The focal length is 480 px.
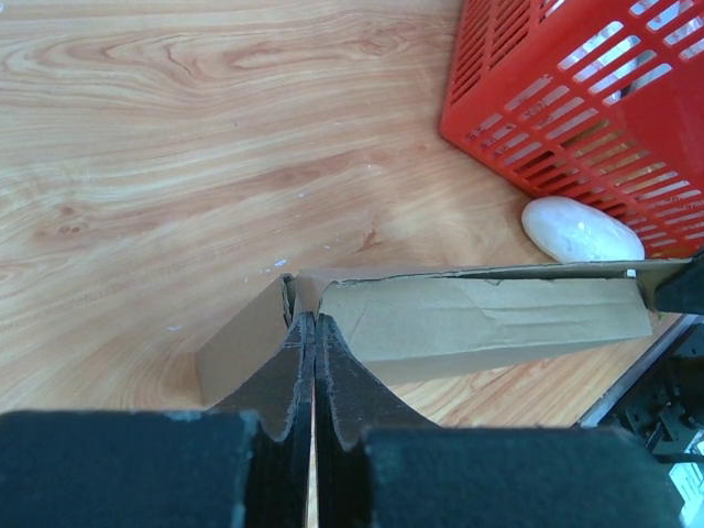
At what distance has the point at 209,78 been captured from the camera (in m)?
0.318

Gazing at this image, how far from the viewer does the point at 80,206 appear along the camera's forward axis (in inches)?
9.83

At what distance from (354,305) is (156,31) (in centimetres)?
25.8

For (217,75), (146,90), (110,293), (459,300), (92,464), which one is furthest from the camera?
(217,75)

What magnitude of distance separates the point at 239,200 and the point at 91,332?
11.9 cm

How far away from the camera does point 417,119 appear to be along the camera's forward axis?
415 millimetres

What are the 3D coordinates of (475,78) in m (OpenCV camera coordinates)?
(0.096, -0.146, 0.381)

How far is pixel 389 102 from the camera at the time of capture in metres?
0.403

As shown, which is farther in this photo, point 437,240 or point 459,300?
point 437,240

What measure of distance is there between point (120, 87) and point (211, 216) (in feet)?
0.319

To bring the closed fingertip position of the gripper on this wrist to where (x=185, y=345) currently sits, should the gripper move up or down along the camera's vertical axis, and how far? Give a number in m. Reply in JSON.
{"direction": "down", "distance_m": 0.027}

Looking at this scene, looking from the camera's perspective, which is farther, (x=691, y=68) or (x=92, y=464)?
(x=691, y=68)

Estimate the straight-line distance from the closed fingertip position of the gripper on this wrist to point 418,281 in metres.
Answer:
0.053

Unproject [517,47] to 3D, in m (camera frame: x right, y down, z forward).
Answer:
(0.112, -0.147, 0.331)

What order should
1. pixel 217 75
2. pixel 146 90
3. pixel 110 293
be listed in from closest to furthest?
pixel 110 293 → pixel 146 90 → pixel 217 75

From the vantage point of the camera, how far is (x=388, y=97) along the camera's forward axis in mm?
406

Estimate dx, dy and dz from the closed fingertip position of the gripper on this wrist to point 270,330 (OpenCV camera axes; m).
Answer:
(-0.019, 0.006, 0.027)

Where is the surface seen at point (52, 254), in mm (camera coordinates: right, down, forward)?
(-156, -5, 235)

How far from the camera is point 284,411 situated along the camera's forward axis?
0.076 meters

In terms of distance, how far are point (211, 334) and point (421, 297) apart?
13.9 centimetres

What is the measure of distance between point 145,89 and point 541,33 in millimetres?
255

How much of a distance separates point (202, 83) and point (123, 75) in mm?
50

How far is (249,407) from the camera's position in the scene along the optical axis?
3.05 inches

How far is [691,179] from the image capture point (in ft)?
1.249

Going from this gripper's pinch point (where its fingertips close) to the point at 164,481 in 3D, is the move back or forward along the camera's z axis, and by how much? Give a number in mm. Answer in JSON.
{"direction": "back", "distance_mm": 119}

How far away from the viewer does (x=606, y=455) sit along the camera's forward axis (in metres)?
0.033

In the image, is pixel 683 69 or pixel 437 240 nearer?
pixel 683 69
